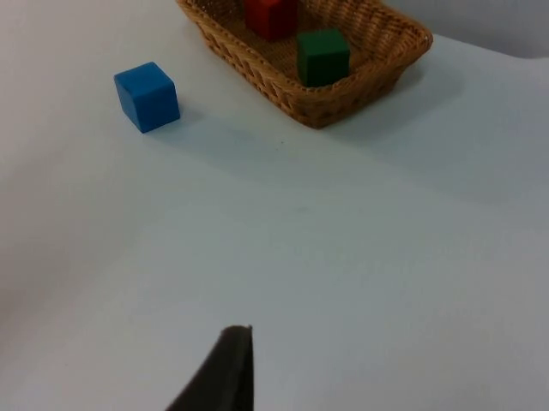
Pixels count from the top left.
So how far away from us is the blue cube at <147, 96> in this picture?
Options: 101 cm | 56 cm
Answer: 56 cm
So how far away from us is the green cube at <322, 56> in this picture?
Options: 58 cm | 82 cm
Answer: 58 cm
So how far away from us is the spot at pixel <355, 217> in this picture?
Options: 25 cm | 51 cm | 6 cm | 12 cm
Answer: 51 cm
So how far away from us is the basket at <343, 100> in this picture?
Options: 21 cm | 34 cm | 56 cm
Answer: 56 cm
